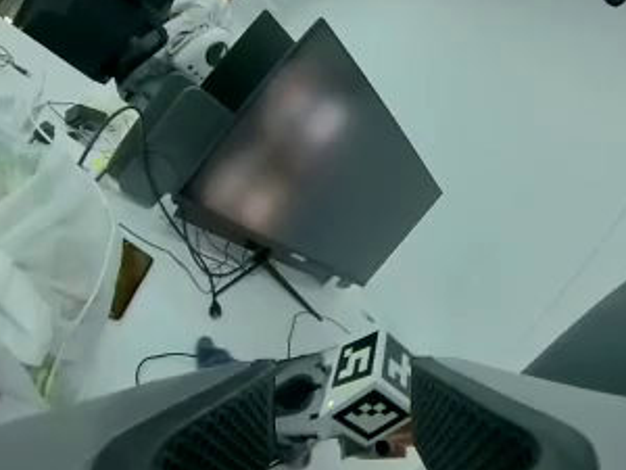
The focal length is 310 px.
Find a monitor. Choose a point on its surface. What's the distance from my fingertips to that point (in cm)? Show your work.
Where the fingertips would meet: pixel (356, 350), depth: about 11.0 cm
Monitor: pixel (314, 176), depth: about 58.6 cm
Ahead = object depth - fingertip depth = 58.6 - 11.0 = 47.6 cm
Right of the fingertips: about -4.8 cm
Down from the fingertips: about -10.9 cm
Straight-line distance = sqrt(ahead^2 + right^2 + down^2) = sqrt(47.6^2 + (-4.8)^2 + (-10.9)^2) = 49.1 cm
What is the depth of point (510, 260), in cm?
112.2
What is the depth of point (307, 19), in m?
2.752
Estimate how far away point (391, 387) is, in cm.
23.7
